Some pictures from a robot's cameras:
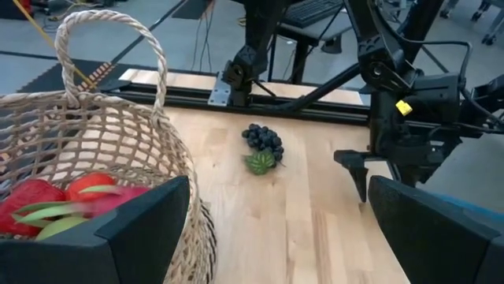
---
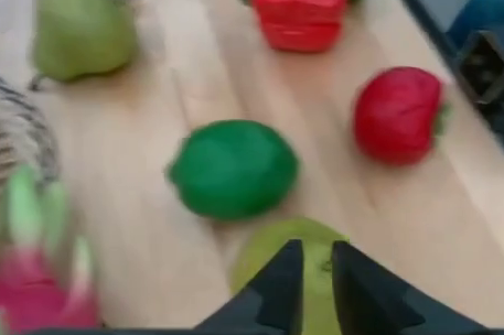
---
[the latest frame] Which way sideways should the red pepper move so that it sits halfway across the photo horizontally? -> Left
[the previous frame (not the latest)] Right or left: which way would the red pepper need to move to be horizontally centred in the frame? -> Right
